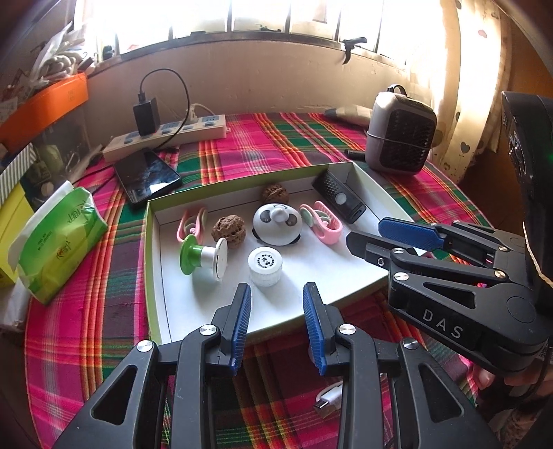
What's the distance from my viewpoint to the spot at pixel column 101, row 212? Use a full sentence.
Looking through the camera, the spot at pixel column 101, row 212 is about 0.212 m away.

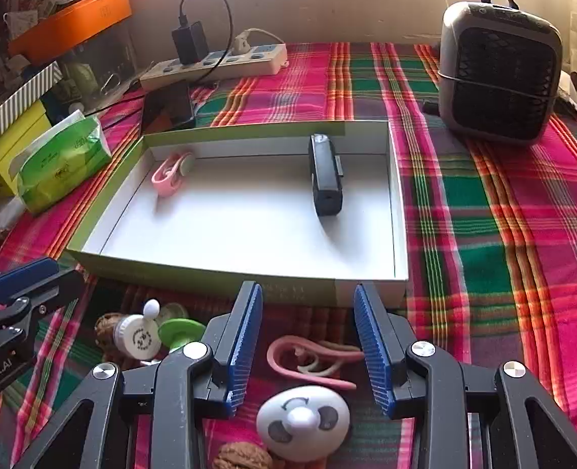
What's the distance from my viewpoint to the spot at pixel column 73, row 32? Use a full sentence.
Looking through the camera, the spot at pixel column 73, row 32 is about 0.356 m away.

